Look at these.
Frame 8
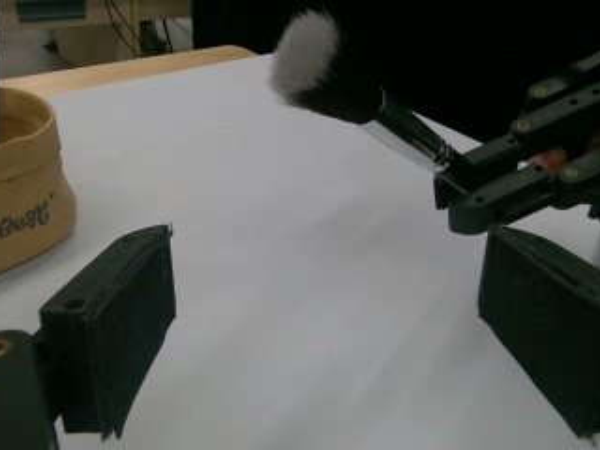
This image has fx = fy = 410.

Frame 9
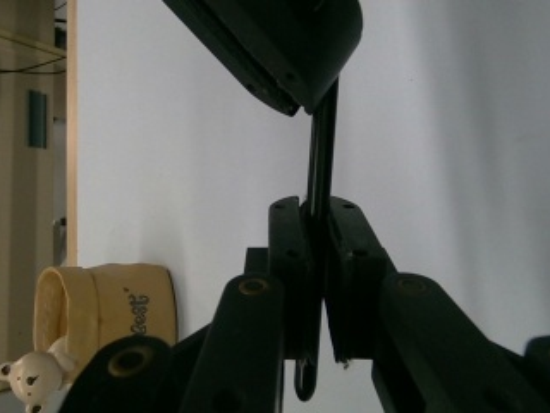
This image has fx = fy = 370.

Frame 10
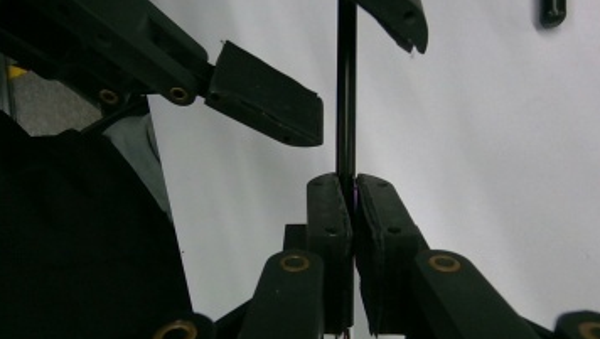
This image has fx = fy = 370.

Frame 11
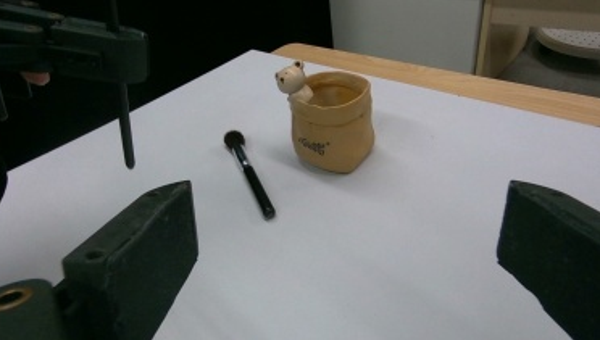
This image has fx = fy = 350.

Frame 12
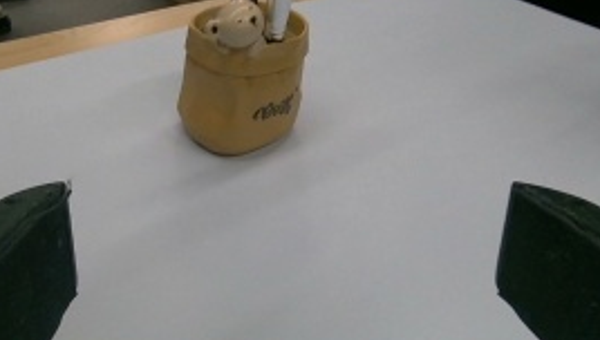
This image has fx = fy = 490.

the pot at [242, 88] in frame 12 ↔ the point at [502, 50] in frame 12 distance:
12.9 in
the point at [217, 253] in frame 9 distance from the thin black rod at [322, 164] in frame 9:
7.1 in
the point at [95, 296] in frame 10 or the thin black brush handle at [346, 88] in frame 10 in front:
the thin black brush handle at [346, 88] in frame 10
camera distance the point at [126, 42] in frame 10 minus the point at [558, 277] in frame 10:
-2.2 in
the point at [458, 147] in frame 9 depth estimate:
5.9 in
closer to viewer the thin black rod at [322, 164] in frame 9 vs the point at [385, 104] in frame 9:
the thin black rod at [322, 164] in frame 9
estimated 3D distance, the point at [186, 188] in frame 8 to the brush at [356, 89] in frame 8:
8.9 in
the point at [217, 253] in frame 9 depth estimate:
9.9 in
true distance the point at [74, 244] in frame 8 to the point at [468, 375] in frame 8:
9.7 in
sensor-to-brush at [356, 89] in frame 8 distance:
4.4 in
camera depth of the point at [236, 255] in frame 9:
9.4 in
